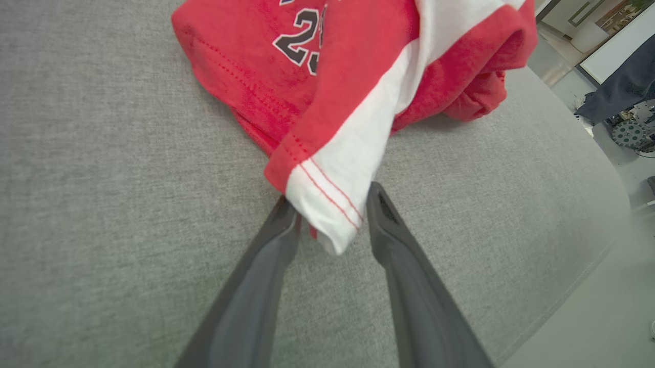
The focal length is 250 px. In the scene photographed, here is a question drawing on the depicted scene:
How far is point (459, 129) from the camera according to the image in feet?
0.67

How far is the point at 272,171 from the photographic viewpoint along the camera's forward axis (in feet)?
0.30

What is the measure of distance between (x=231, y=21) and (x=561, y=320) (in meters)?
0.29

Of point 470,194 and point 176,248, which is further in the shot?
point 470,194

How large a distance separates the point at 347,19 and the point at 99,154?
11.0cm

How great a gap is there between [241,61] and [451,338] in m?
0.13

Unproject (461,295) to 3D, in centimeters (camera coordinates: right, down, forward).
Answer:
(7.4, 6.9, 13.8)

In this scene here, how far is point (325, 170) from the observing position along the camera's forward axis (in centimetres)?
8.6

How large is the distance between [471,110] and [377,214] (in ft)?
0.43

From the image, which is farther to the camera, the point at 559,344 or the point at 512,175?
the point at 512,175

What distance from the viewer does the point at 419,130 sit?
0.593 ft

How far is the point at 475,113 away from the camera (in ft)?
0.58

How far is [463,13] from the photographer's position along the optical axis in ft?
0.38

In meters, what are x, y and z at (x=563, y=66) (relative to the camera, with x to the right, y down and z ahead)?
(3.122, -1.421, 3.211)

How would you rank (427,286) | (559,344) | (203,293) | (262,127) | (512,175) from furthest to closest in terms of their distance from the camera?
(512,175), (559,344), (262,127), (203,293), (427,286)

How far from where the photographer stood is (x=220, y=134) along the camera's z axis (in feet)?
0.38

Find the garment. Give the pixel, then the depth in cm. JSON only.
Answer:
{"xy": [358, 76], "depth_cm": 9.7}

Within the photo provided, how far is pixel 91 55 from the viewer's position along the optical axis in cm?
11.0
